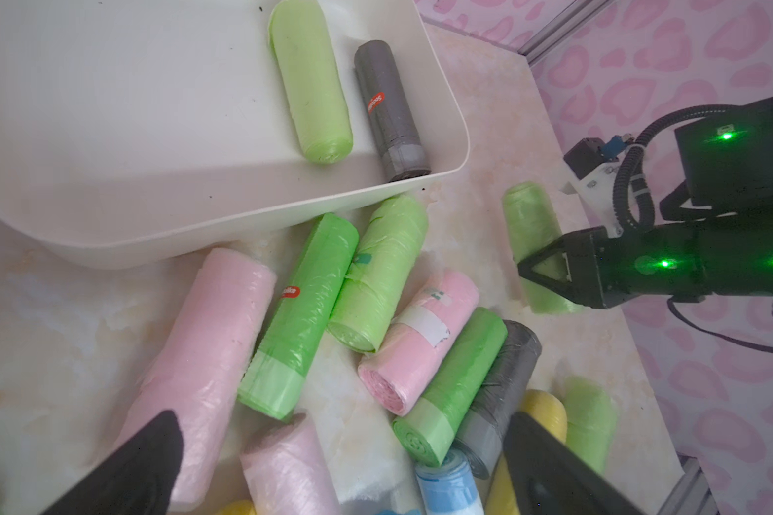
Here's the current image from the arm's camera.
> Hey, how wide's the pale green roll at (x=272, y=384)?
~3.8 centimeters
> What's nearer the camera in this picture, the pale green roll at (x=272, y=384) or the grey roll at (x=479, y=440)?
the pale green roll
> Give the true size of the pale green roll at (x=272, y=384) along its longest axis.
~14.3 centimeters
